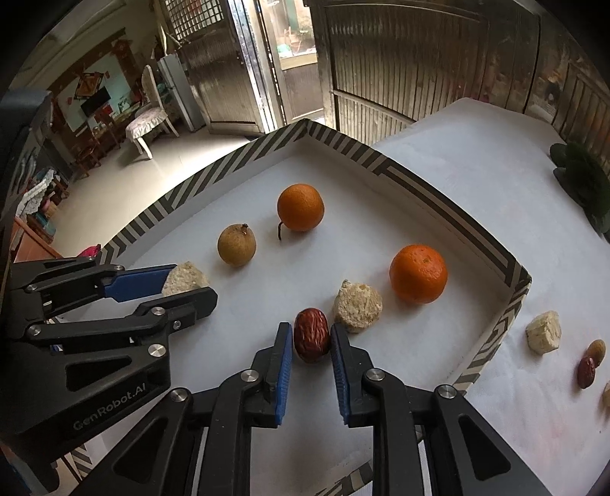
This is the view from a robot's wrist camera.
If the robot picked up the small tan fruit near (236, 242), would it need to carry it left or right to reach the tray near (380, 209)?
right
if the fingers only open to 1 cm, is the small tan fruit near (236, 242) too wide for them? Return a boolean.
true
